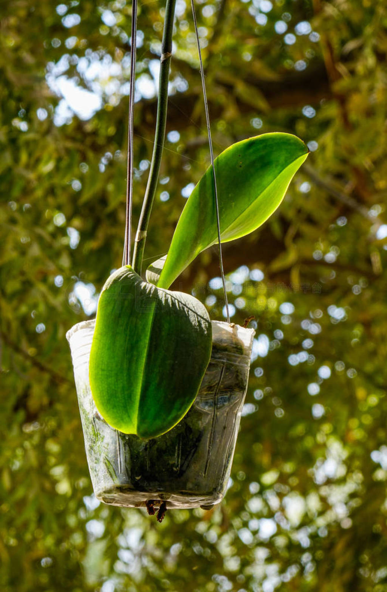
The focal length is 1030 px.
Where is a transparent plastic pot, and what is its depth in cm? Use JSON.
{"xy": [176, 450], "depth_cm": 65.7}
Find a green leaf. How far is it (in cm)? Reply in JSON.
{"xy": [147, 354], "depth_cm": 62.0}
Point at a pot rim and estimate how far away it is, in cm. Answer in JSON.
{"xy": [213, 322], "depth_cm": 69.2}
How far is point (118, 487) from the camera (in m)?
0.652
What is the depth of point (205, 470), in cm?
66.4
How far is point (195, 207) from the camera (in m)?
0.701
